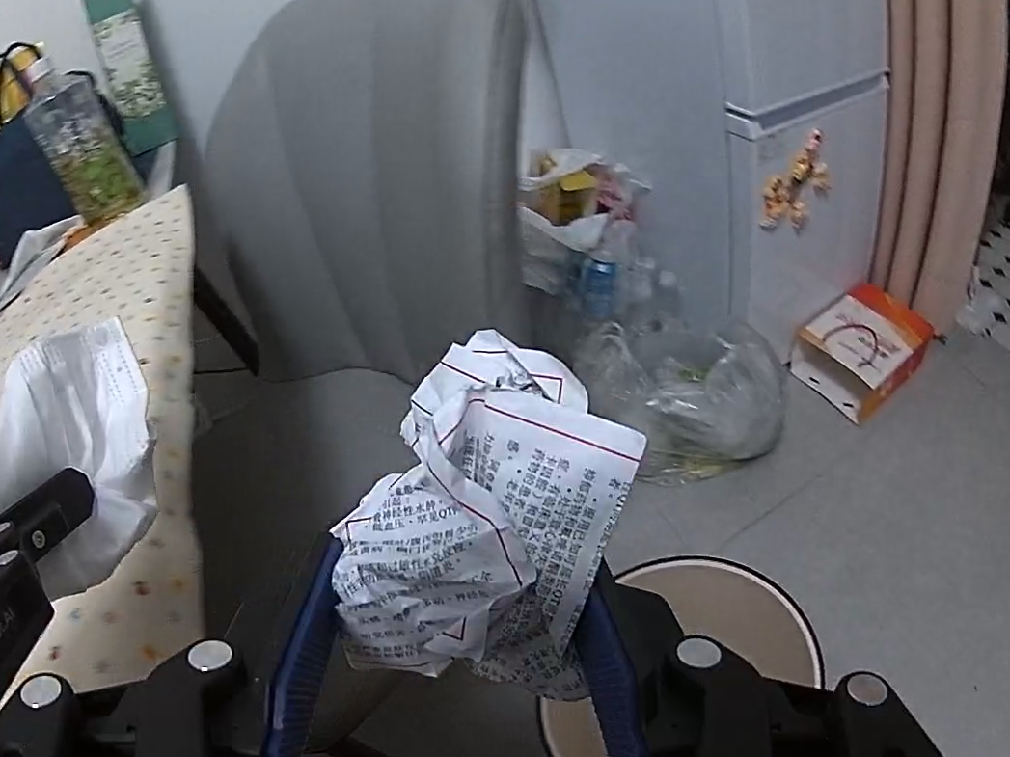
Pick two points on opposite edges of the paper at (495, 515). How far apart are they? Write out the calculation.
Real size ~ 4.4 cm
Edge pixels: (375, 486), (605, 542)
Size in the image = sqrt((605 - 375)**2 + (542 - 486)**2) = 237 px
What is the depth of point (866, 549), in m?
0.791
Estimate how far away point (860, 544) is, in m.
0.800
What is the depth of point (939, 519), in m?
0.765
